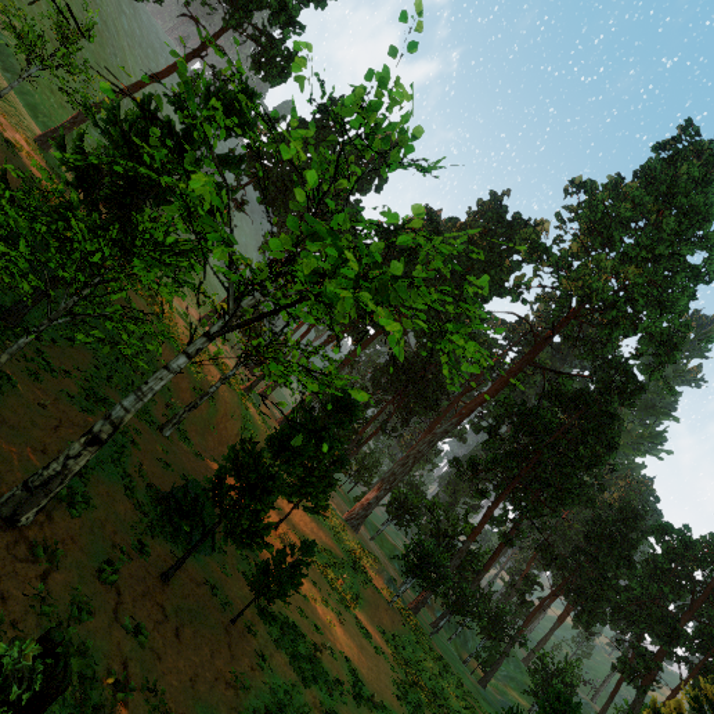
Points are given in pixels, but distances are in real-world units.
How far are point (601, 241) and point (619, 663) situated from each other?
127 ft

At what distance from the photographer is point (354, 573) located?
30457 millimetres

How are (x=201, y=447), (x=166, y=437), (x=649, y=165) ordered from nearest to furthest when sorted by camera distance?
(x=166, y=437) < (x=201, y=447) < (x=649, y=165)

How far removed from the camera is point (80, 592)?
34.1ft

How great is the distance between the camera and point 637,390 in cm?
4093

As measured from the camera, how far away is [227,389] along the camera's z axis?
3343cm

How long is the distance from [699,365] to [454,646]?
201 ft

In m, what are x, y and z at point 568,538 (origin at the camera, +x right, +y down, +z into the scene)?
(29.52, 25.45, 61.58)

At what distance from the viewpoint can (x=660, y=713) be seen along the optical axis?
22.5m

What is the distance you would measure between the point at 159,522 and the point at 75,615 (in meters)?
6.57

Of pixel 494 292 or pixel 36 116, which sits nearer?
pixel 36 116

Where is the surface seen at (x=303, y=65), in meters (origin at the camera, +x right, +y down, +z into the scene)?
(-1.05, -5.75, 8.77)

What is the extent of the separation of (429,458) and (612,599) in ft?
91.9

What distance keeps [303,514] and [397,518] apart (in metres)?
19.0

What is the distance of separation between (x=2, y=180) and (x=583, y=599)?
5485 centimetres

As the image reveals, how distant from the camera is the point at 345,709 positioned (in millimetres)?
16449

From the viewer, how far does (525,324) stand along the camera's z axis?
63.0 meters

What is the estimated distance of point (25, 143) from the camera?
29.4m

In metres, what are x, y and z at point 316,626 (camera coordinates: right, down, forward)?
(-1.86, 12.28, 20.18)

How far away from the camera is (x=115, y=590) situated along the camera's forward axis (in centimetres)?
1155

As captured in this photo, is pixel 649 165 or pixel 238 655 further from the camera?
pixel 649 165

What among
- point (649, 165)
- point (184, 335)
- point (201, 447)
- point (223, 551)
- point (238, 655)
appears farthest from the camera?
point (649, 165)

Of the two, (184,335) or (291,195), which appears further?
(291,195)
